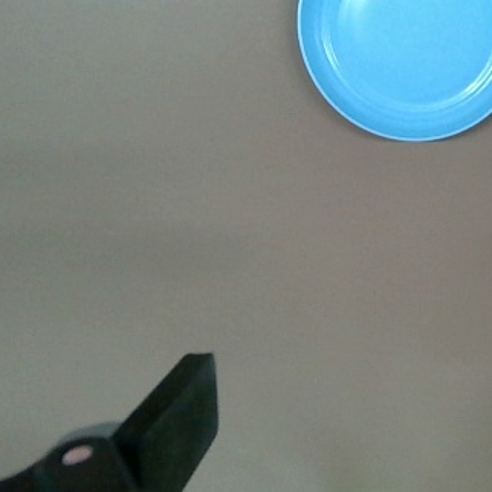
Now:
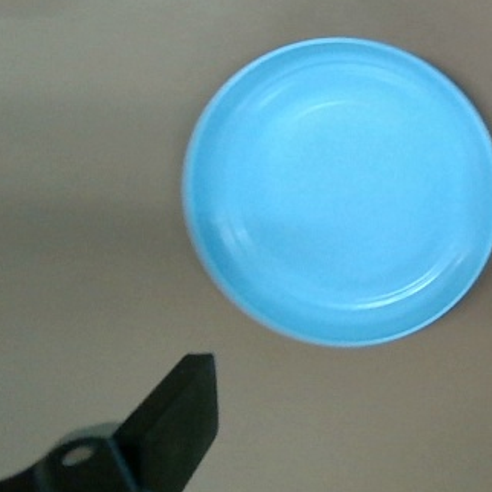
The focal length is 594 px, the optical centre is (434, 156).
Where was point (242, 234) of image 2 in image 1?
[340, 66]
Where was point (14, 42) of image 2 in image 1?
out of view
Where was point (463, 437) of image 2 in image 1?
out of view
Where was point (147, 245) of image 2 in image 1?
[267, 86]
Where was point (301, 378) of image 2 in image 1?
[393, 177]
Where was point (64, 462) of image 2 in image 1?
on the gripper
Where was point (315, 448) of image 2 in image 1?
[408, 232]
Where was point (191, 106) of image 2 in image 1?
out of view
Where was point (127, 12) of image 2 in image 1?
out of view
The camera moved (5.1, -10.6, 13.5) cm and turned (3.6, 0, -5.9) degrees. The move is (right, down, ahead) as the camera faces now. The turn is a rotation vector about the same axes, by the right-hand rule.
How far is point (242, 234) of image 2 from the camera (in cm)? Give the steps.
Match in image 1: (340, 66)
Lens distortion: small
Corrected for the turn = (340, 66) rotated by (-3.6, 0, 5.9) degrees = (349, 95)
Disparity in y = 95 - 234 = -139 px
Pixels from centre = 95 - 156 = -61 px
Depth = (focal length · move down - pixels from centre · move ahead) / disparity = (594 · (-10.6) - (-61) · 13.5) / (-139) = (-6296.4 - (-823.5)) / (-139) = -5472.9 / (-139) = 39.4 cm
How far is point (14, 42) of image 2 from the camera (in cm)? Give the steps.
Match in image 1: out of view, so can't triangulate
Depth ≈ 38.4 cm
